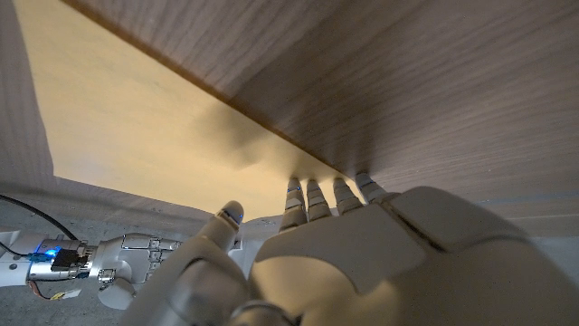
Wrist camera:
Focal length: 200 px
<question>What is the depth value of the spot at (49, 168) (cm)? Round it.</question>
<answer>Depth: 26 cm.</answer>
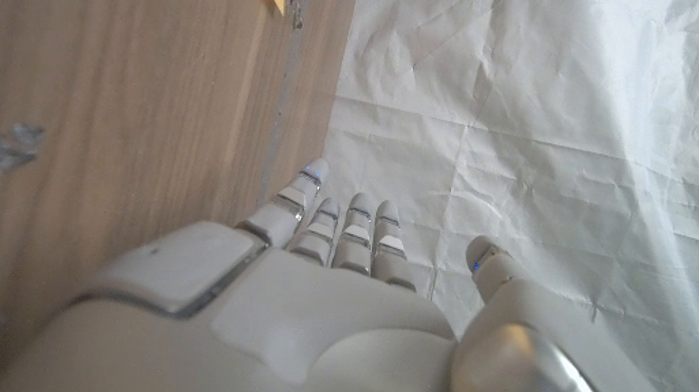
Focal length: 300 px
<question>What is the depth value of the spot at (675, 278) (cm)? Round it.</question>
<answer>Depth: 47 cm.</answer>
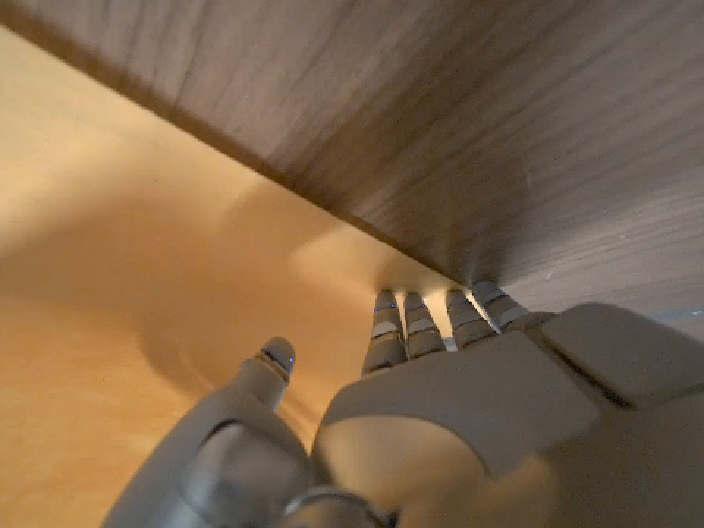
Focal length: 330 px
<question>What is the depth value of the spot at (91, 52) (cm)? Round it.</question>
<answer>Depth: 9 cm.</answer>
